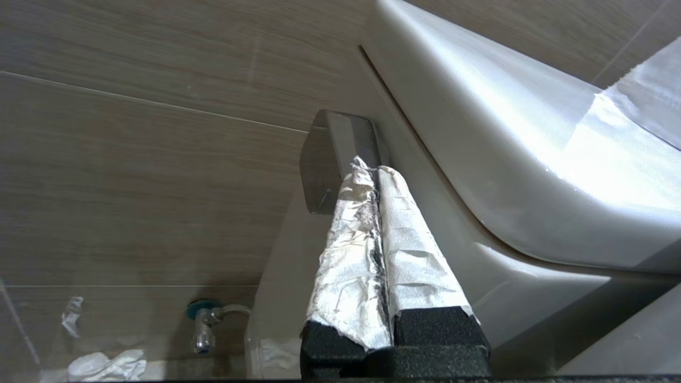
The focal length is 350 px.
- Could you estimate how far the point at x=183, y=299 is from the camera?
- 21.5 inches
